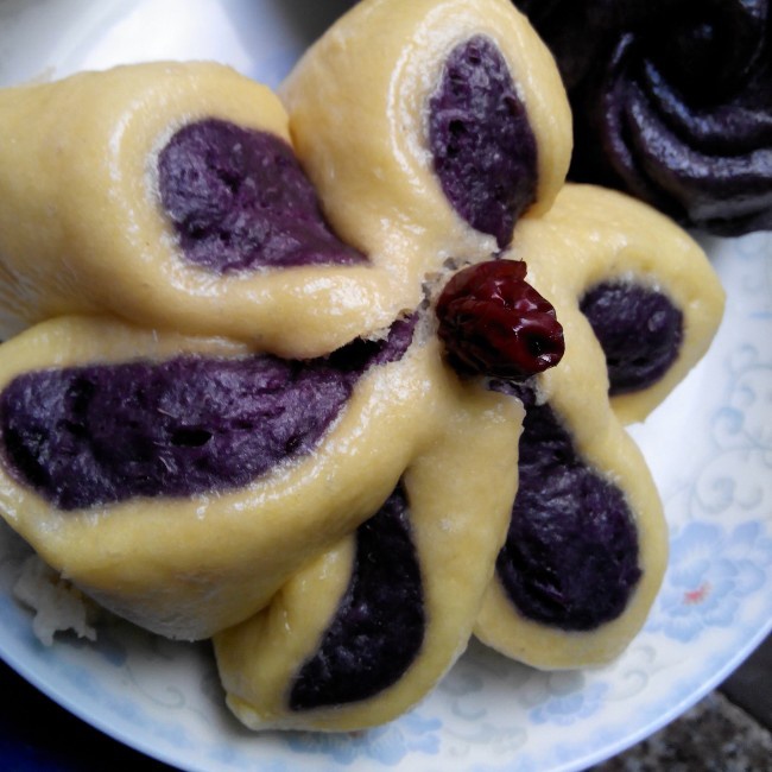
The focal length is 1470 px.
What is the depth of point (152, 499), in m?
0.189
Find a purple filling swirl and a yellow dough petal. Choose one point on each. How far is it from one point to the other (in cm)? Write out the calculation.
Purple filling swirl: at (565, 533), depth ≈ 21.0 cm
Yellow dough petal: at (443, 564), depth ≈ 20.2 cm
Offset across the image ≈ 1.8 cm
Depth offset = 21.0 - 20.2 = 0.8 cm
Straight-line distance = √(offset across the image² + depth offset²) = √(1.8² + 0.8²) = 2.0 cm
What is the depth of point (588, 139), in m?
0.229
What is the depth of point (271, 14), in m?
0.243
